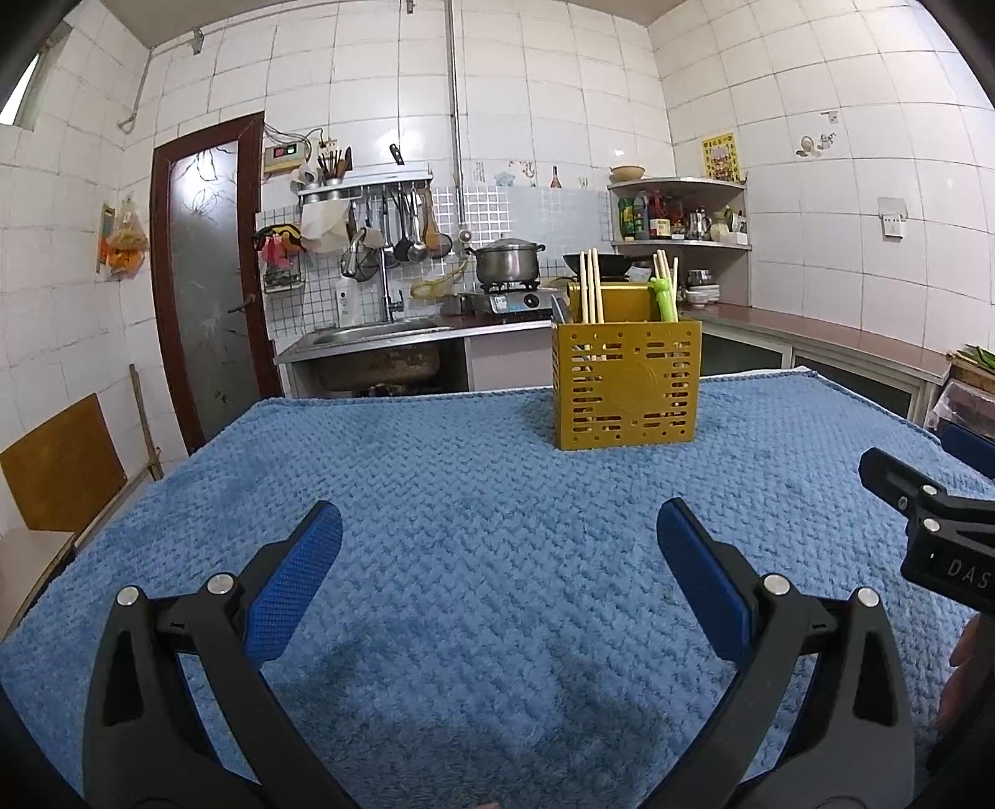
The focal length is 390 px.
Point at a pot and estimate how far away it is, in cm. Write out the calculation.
Position in the image: (507, 265)
Endpoints: (505, 238), (508, 283)
Size in the image = sqrt((508 - 505)^2 + (283 - 238)^2) = 45 px
Actual size ≈ 17.0 cm
Depth = focal length * actual size / size in the image = 390 * 17.0 / 45 = 147.3 cm
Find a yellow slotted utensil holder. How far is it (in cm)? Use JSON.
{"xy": [627, 386], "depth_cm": 36.9}
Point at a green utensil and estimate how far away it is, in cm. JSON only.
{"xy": [662, 299], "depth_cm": 39.7}
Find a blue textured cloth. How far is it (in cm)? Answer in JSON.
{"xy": [472, 498], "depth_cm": 31.9}
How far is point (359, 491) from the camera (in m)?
0.334
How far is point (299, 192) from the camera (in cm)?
130.6
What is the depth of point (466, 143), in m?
1.532
